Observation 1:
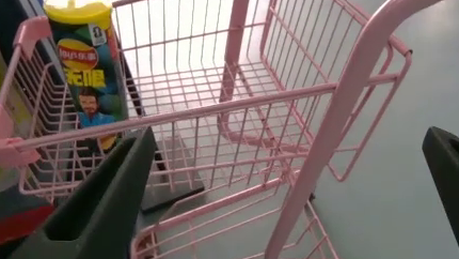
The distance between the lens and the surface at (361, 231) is 1.059 metres.
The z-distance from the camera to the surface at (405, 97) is 1.520 metres.
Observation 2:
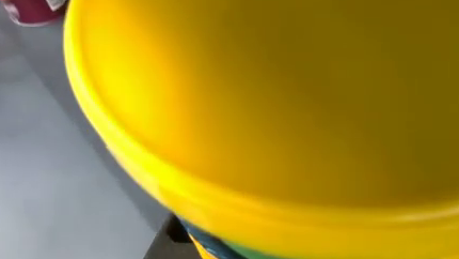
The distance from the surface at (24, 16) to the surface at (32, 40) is 0.024 metres.
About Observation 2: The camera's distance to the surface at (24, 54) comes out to 0.385 metres.
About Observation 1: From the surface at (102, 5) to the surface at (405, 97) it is 1.442 metres.
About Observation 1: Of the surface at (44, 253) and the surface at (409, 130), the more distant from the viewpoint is the surface at (409, 130).
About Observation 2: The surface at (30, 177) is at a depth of 0.296 metres.
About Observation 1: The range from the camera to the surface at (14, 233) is 0.596 metres.
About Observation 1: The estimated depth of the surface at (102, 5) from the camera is 0.413 metres.
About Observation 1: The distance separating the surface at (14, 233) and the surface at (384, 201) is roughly 1.024 metres.
